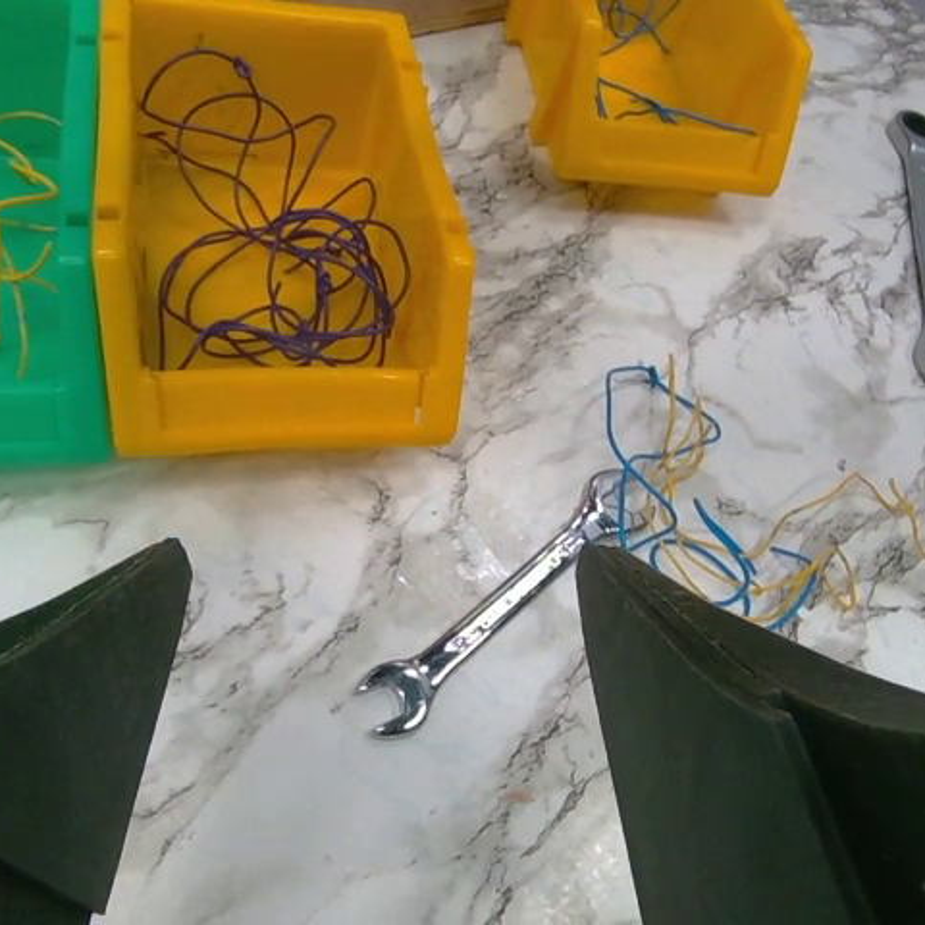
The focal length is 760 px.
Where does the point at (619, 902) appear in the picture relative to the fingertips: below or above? Below.
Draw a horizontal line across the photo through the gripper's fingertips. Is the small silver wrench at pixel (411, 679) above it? No.
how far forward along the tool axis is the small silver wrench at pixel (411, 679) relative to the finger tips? 31 mm.
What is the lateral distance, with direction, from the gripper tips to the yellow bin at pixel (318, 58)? 36 mm to the left.
